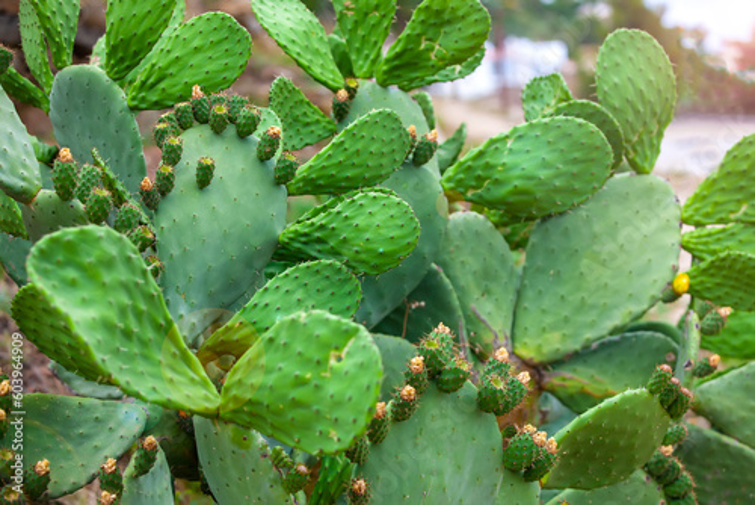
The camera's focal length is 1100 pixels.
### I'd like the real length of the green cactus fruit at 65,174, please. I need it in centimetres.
Around 5.8 cm.

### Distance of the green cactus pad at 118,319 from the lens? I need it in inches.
Around 39.8 in.

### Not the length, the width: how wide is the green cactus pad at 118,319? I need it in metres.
Around 0.113 m.

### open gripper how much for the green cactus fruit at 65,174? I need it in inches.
Around 1.0 in.

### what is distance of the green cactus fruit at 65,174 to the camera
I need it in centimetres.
Around 121.2 cm.

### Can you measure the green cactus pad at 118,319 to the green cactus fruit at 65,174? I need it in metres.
Around 0.272 m.

